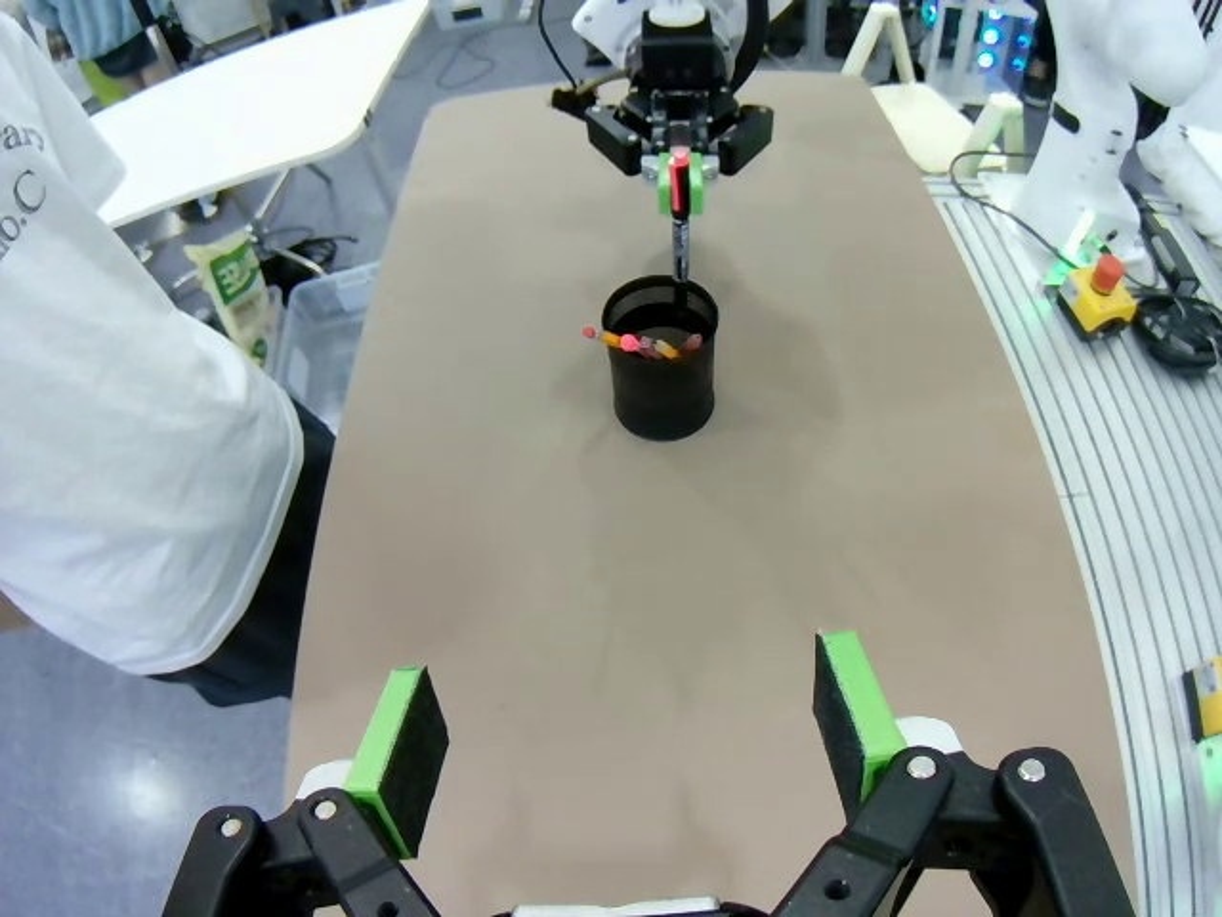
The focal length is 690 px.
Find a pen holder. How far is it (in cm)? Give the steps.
Pixel: (663, 396)
Edge pixels: (659, 277), (659, 440)
Size in pixels = 440 - 277 = 163 px
Real size: about 12.4 cm
Depth = focal length * real size / size in pixels = 690 * 12.4 / 163 = 52.5 cm
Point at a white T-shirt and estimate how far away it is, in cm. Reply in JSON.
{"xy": [149, 447], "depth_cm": 49.5}
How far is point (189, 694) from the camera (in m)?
1.407
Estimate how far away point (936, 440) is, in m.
0.519
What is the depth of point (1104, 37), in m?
0.516
